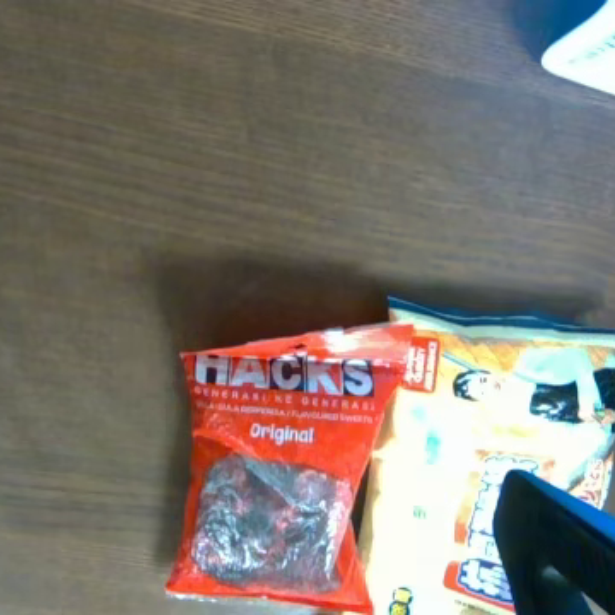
what sideways move puts the gripper in line with the red snack bag at (291, 393) in millimeters?
About 31 mm to the right.
how far do the fingers have to go forward to get to the red snack bag at (291, 393)
In millimeters, please.
155 mm forward.
